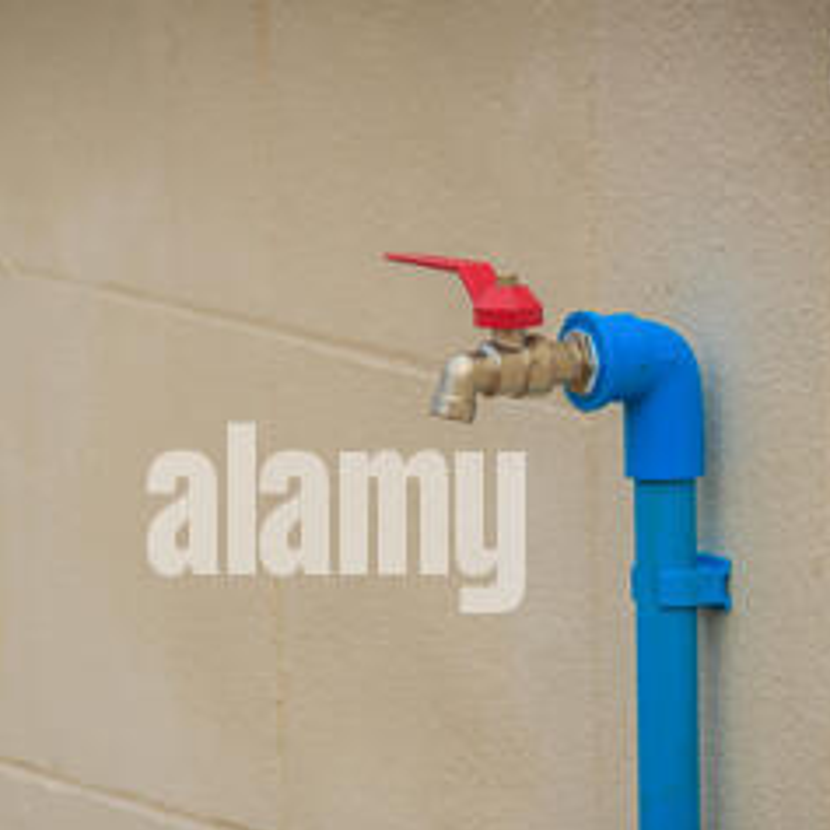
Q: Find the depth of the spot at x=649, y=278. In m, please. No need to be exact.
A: It's 1.05 m away.
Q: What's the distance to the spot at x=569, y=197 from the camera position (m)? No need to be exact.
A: Approximately 1.08 m.
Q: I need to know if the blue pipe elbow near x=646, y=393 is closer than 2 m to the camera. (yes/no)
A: Yes.
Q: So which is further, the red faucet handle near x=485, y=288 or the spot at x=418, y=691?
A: The more distant is the spot at x=418, y=691.
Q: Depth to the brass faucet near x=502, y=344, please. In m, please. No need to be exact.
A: Somewhere near 0.98 m.
